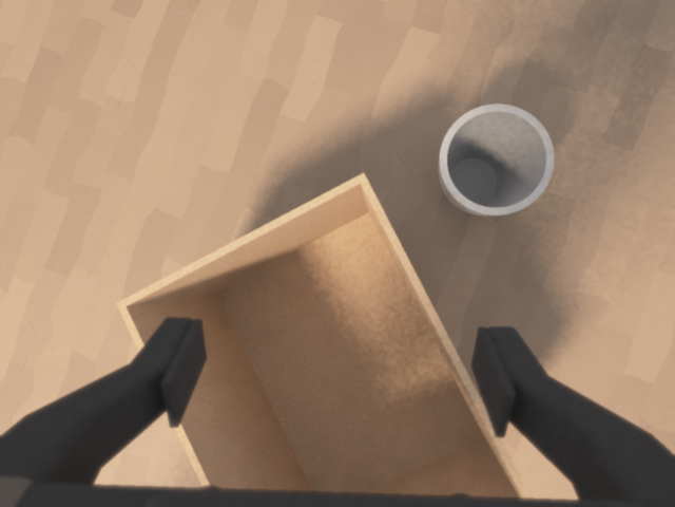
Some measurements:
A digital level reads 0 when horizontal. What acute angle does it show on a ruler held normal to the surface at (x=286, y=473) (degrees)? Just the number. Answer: 0
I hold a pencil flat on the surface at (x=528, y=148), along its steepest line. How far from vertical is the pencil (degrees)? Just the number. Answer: 7
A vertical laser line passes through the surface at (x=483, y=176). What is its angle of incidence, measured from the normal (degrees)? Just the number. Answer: 0
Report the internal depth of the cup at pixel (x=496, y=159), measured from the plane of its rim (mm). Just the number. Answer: 76
